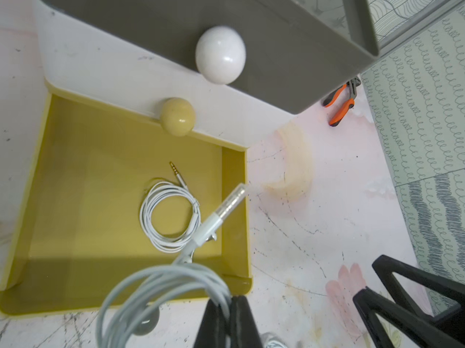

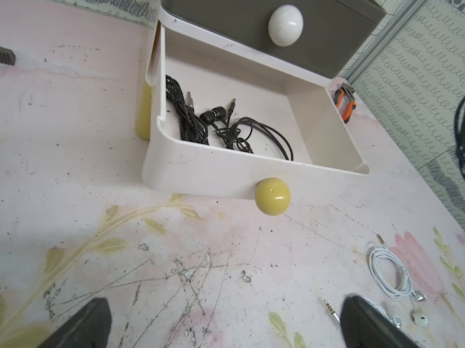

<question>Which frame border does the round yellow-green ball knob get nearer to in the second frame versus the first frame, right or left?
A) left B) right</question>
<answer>B</answer>
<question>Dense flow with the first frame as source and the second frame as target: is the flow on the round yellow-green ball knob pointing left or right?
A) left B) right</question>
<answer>B</answer>
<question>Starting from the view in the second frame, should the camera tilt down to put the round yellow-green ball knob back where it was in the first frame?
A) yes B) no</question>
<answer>A</answer>
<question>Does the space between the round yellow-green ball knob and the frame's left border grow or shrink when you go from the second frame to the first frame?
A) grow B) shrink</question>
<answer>B</answer>
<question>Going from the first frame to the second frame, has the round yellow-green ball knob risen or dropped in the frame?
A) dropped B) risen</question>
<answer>A</answer>
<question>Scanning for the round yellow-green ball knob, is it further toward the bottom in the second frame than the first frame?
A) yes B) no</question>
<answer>A</answer>
